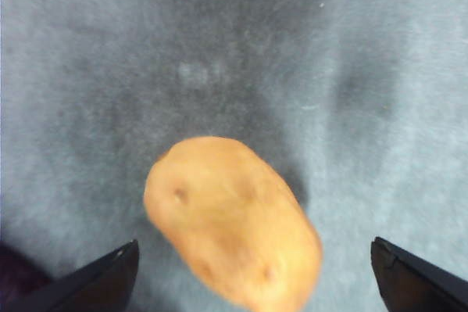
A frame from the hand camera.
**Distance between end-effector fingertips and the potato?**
2.0 cm

